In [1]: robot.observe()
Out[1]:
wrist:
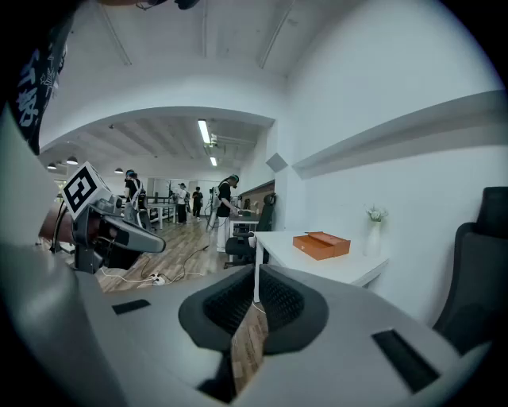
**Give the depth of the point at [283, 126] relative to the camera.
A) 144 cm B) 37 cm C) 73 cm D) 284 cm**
A)

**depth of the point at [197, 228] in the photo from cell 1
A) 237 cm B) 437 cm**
B)

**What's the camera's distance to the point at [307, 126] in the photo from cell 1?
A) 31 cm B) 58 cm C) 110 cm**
C)

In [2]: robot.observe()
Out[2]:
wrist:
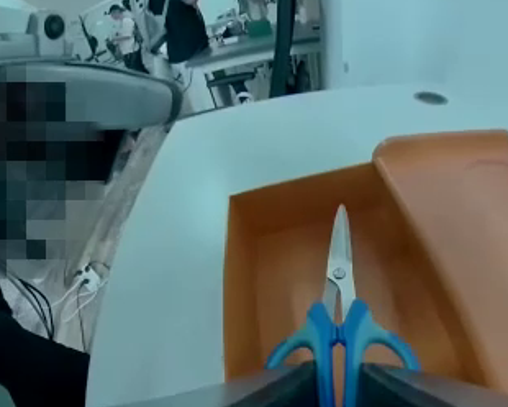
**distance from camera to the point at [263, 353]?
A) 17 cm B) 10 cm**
A)

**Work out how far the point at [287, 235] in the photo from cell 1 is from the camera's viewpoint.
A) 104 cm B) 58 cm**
A)

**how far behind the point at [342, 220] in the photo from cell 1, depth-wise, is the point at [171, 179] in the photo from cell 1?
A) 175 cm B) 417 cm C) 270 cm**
B)

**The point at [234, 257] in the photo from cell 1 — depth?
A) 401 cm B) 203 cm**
B)

